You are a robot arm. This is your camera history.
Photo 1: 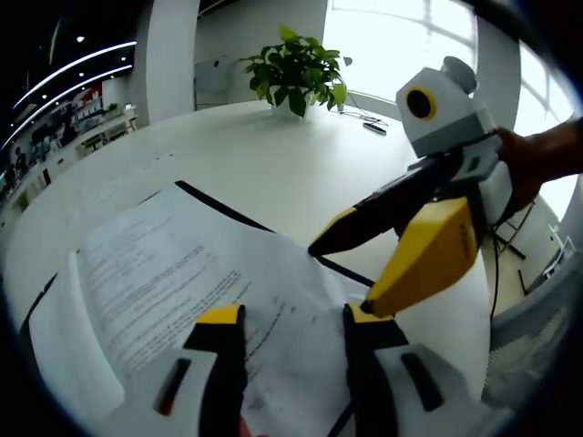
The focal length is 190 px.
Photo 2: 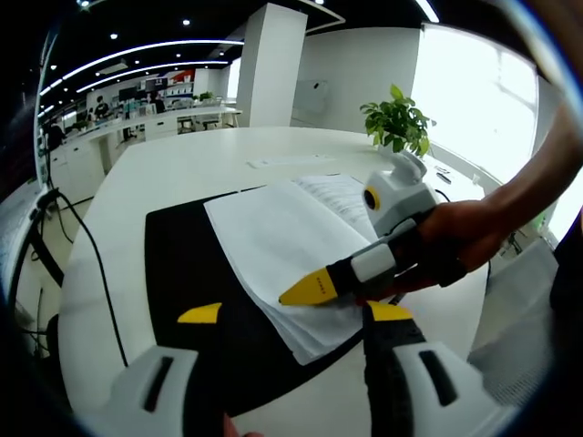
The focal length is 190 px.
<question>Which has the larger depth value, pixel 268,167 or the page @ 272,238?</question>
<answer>pixel 268,167</answer>
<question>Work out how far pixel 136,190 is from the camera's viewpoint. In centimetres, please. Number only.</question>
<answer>32.2</answer>
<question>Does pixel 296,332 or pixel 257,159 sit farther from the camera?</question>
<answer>pixel 257,159</answer>
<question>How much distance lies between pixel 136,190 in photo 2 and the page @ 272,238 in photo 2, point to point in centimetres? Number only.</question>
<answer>34.4</answer>
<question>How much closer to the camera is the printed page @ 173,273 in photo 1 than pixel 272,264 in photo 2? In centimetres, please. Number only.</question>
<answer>9.3</answer>
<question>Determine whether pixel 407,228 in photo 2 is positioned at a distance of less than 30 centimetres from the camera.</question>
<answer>yes</answer>
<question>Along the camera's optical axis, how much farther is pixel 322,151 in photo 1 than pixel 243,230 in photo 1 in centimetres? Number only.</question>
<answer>20.7</answer>
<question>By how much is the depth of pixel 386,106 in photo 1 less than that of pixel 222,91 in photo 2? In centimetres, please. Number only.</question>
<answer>385.0</answer>
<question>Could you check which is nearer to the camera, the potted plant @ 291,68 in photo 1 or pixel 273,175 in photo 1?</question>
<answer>pixel 273,175 in photo 1</answer>
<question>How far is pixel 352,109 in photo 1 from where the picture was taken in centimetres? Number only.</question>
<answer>122.8</answer>
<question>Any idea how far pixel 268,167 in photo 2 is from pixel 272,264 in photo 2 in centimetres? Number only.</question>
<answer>31.6</answer>
